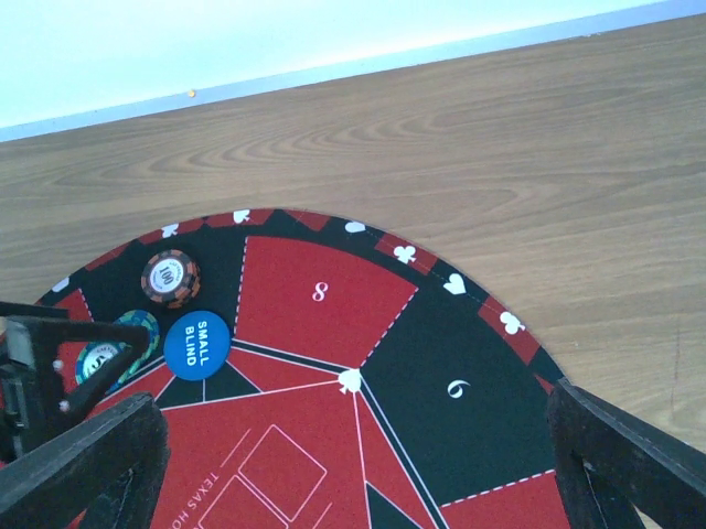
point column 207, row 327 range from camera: 30.2 centimeters
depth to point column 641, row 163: 30.3 centimeters
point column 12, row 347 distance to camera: 19.4 centimeters
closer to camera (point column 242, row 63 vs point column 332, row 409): point column 332, row 409
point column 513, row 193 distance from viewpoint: 31.0 centimeters
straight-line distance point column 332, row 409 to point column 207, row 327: 10.5 centimeters
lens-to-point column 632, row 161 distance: 30.5 centimeters
